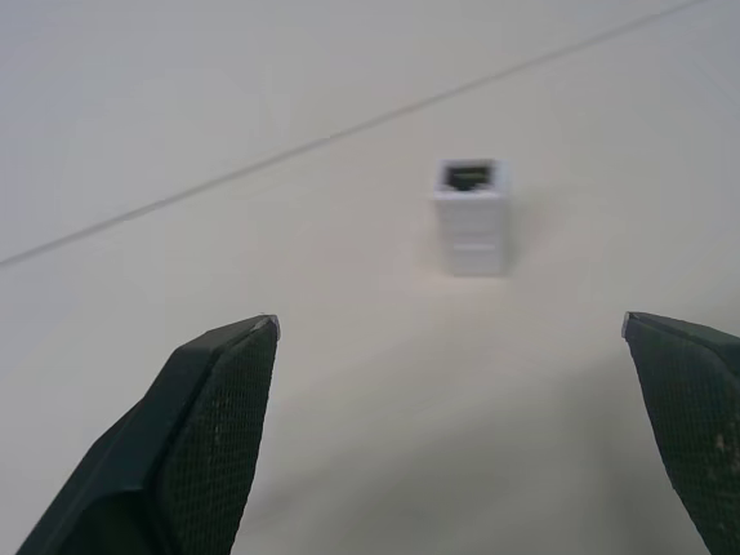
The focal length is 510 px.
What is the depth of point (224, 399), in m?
0.072
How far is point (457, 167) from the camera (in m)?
0.151
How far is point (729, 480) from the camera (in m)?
0.068
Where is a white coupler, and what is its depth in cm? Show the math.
Location: (473, 213)
Edges: (471, 159), (475, 276)
Span in pixels = √((475 − 471)² + (276 − 159)²) = 117 px
Actual span ≈ 3.6 cm
Depth = focal length × actual span ÷ span in pixels = 510 × 3.6 ÷ 117 = 15.7 cm
